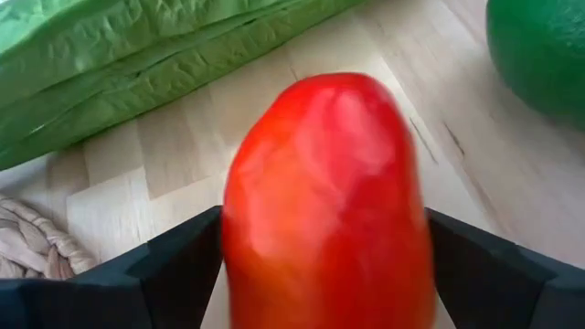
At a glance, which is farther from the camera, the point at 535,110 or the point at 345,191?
the point at 535,110

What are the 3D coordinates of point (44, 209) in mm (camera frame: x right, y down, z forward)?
(-126, 21, 147)

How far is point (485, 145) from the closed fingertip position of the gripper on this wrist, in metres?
0.08

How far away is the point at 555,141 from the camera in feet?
0.40

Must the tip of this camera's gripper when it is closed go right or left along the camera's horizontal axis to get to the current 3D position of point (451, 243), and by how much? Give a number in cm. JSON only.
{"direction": "right", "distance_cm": 3.5}

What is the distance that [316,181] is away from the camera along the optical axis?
7.2 centimetres

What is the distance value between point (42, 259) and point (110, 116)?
0.231 ft

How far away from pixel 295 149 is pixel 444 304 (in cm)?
6.5

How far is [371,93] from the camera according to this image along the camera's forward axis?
79 mm

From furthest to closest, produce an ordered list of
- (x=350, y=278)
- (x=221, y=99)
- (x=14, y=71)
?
(x=221, y=99)
(x=14, y=71)
(x=350, y=278)

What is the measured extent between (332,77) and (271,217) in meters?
0.04

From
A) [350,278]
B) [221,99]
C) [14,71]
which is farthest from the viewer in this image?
[221,99]

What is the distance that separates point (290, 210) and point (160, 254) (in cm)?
3.2

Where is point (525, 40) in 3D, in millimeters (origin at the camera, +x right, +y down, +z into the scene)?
(79, -44, 100)

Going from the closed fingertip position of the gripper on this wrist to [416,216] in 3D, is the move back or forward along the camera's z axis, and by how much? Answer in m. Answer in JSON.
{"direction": "back", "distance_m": 0.033}

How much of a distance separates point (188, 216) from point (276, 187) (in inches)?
2.94

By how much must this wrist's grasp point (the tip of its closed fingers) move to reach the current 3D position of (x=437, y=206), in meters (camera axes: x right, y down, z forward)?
(0.047, -0.003, 0.010)

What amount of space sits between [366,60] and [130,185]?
133 millimetres

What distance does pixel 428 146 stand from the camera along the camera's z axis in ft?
0.42

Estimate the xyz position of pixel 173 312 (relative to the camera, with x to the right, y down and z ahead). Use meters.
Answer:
(-0.029, 0.034, 0.069)

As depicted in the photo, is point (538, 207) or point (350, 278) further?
point (538, 207)

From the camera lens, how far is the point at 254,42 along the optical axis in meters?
0.15

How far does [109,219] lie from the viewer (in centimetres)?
14.0

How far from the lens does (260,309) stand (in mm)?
75

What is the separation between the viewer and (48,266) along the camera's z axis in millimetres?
127

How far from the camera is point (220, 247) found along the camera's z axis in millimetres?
96
